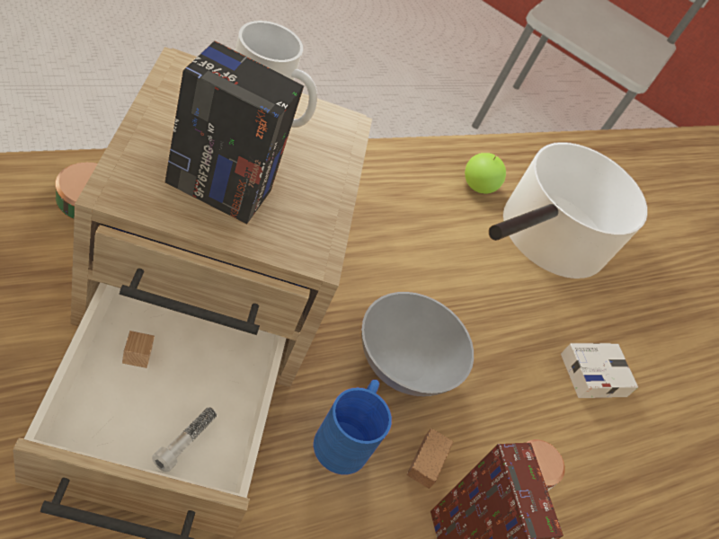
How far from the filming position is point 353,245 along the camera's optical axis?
1.11 m

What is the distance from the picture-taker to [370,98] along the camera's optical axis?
8.497 feet

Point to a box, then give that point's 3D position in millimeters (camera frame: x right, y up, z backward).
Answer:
(599, 370), at (342, -144, -1064)

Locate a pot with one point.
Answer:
(581, 197)

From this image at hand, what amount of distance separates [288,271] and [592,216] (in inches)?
29.21

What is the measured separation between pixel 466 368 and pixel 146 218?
0.45 meters

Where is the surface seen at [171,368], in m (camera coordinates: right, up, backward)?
(-0.219, -0.116, -0.868)

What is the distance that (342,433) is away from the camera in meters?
0.81

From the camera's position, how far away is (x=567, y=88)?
3048 mm

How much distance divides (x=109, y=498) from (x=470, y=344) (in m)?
0.48

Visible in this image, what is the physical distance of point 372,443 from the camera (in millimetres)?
817

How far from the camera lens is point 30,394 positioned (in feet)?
2.68

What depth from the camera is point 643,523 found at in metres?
0.96

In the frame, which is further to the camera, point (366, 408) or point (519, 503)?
point (366, 408)

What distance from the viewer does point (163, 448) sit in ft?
2.57

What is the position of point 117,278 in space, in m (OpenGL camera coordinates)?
(-0.257, -0.009, -0.790)

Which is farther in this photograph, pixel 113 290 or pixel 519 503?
pixel 113 290

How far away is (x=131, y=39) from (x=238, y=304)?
1.87 meters

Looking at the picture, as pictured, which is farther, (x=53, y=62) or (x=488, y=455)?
(x=53, y=62)
